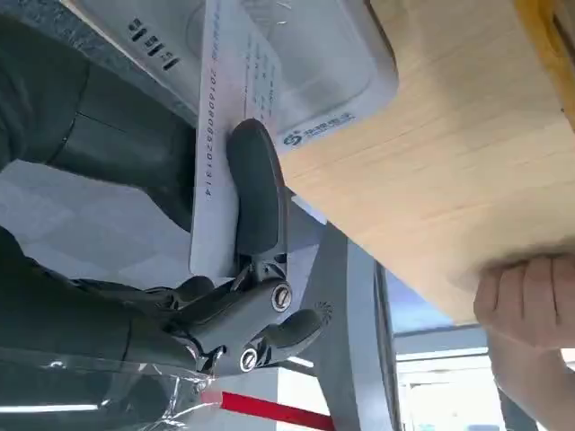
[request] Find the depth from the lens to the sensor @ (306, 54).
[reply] About 0.14 meters.
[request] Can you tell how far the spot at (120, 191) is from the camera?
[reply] About 1.65 meters.
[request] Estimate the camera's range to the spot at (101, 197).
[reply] About 1.70 meters.
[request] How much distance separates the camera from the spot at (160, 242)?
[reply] About 2.04 meters.
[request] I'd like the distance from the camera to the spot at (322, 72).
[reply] About 0.15 meters.
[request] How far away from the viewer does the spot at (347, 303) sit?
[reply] About 1.24 meters.
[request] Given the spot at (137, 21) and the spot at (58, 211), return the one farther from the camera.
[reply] The spot at (58, 211).
